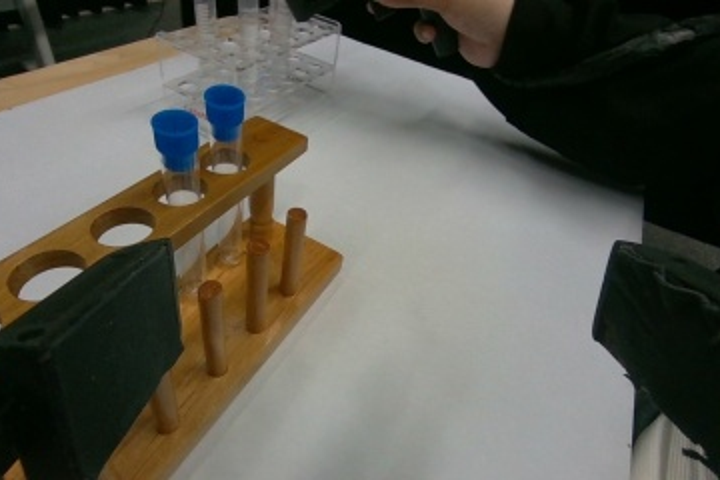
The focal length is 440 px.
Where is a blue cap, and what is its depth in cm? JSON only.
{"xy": [223, 95], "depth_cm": 17.9}
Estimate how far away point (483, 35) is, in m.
0.34
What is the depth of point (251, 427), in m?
0.20
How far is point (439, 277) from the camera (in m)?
0.29
